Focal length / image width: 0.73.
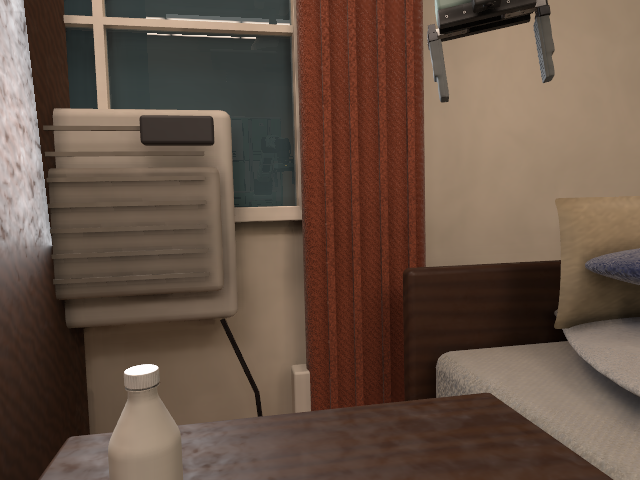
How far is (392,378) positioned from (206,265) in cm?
77.1

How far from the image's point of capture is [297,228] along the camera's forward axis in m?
1.73

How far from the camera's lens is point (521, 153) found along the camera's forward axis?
1883 millimetres

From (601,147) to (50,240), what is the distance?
80.41 inches

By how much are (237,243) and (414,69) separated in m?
0.86

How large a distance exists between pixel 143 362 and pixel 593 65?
208.5 centimetres

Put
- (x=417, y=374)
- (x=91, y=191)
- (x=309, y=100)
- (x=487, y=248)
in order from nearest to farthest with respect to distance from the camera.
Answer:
(x=91, y=191), (x=417, y=374), (x=309, y=100), (x=487, y=248)

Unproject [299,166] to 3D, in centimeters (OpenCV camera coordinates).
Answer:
(-7.0, -25.2, 162.1)

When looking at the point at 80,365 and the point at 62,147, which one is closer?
the point at 62,147

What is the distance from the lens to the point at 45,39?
131.9cm

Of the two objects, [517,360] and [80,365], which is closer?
[517,360]

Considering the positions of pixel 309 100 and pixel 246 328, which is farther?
pixel 246 328

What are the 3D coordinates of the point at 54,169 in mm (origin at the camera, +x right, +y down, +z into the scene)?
(-734, -195, 1309)

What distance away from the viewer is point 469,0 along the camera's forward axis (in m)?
0.57

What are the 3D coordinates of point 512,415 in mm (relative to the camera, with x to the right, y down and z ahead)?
(363, 331, 893)

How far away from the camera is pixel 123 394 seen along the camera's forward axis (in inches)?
65.17

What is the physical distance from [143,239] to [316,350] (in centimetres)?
67.3

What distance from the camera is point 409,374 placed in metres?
1.43

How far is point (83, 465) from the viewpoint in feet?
2.48

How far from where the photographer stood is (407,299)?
4.670 feet

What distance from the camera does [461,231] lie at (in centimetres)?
185.5

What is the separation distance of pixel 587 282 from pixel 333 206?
0.78m

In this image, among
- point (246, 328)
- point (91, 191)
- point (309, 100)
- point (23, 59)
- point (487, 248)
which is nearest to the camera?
point (23, 59)
